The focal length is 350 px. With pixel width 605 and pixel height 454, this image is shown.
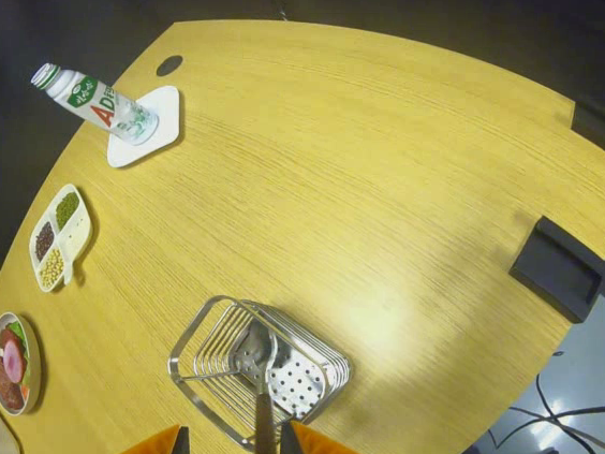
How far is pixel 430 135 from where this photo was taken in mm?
326

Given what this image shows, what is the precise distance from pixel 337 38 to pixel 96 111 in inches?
13.31

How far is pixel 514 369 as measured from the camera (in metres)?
0.23

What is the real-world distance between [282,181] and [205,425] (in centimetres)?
29.2

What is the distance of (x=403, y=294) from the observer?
28.0 cm

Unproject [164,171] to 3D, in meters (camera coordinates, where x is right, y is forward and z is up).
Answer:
(-0.172, 0.426, 0.088)

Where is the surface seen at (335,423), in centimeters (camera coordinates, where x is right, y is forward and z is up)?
(3.5, 25.1, -18.4)

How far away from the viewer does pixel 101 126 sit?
0.41 metres

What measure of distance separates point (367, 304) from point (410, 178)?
137 mm

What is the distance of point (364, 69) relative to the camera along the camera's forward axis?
0.38 m

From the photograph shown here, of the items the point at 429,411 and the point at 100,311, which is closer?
the point at 429,411

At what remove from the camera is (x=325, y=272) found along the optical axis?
0.31 metres

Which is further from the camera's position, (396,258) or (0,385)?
(0,385)

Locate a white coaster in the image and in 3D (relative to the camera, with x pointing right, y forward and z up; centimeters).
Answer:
(164, 134), at (-17.9, 44.3, 15.3)

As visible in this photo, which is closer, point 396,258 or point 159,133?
point 396,258

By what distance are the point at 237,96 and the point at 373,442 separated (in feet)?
1.53

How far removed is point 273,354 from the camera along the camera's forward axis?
0.911 ft

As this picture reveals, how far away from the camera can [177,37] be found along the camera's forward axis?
57.0 centimetres
